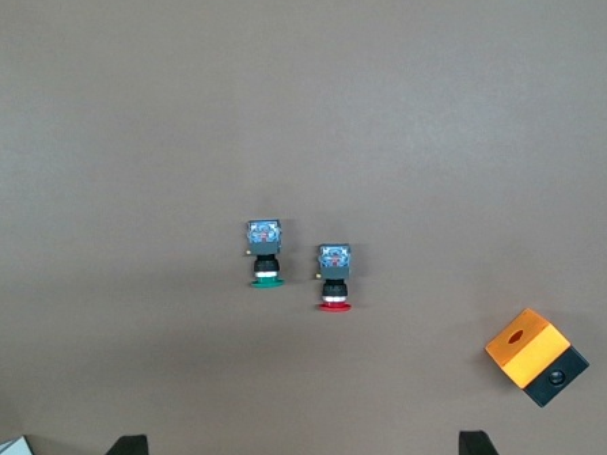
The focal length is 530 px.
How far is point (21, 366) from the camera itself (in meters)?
0.677

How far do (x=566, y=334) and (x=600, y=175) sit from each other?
192mm

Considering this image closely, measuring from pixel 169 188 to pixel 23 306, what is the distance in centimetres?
23.9

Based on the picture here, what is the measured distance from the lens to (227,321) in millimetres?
646

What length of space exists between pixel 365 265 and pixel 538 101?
273 mm

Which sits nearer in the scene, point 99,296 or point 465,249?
point 465,249

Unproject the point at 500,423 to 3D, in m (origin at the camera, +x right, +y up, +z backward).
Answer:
(0.244, -0.243, -0.624)

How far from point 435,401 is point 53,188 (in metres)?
0.531

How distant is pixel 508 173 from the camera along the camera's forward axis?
0.597m

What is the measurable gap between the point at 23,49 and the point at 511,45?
561 mm

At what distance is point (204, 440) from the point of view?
26.11 inches

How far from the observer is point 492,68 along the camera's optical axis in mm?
588

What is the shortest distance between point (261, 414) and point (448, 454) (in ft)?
0.788

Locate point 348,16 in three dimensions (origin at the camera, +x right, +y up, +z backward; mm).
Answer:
(51, 237, -598)

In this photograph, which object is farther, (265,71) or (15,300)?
(15,300)

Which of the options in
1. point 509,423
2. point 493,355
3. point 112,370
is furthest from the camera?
point 112,370

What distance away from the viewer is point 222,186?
2.072ft

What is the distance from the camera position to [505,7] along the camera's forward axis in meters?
0.580

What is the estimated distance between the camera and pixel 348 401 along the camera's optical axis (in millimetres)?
641

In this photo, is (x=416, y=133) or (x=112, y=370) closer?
(x=416, y=133)

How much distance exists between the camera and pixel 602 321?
601 mm

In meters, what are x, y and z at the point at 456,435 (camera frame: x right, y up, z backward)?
(0.191, -0.259, -0.631)

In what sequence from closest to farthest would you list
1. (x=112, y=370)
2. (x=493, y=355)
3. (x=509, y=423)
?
1. (x=493, y=355)
2. (x=509, y=423)
3. (x=112, y=370)
